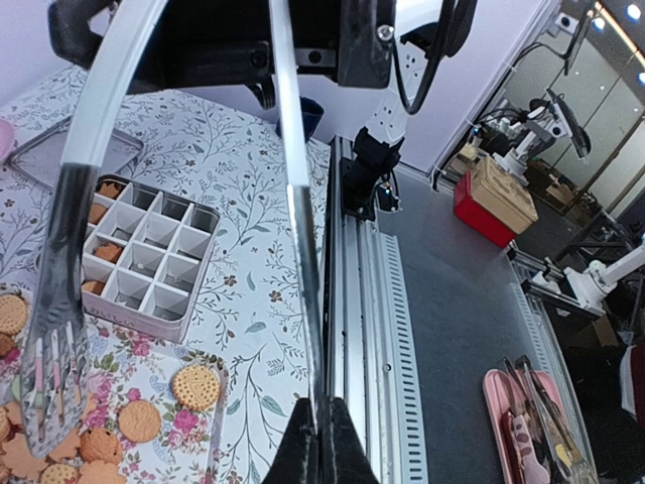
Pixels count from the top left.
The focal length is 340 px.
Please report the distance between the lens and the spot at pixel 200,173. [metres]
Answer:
0.55 m.
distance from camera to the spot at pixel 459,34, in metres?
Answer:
0.38 m.
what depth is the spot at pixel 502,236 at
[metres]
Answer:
0.80 m.
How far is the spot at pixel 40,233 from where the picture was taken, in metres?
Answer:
0.35 m.
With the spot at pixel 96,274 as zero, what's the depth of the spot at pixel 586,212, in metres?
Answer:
3.46 m.
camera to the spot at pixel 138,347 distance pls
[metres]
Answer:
0.32 m.
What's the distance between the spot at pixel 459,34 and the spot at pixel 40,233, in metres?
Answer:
0.61 m.
